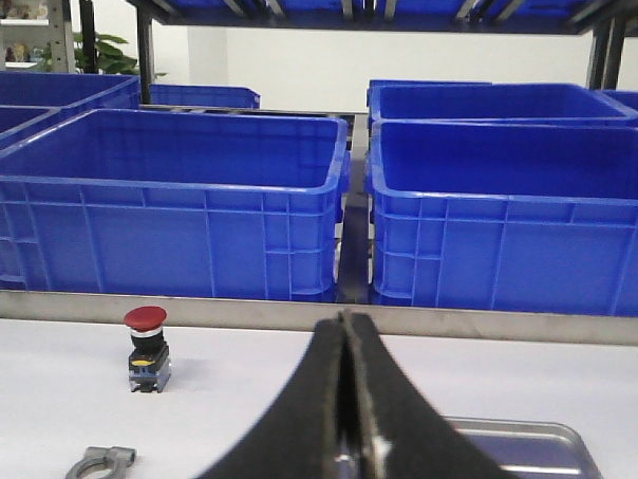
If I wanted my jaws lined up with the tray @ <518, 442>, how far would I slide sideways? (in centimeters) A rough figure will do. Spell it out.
right by fifteen centimetres
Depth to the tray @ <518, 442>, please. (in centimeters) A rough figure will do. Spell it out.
forty-four centimetres
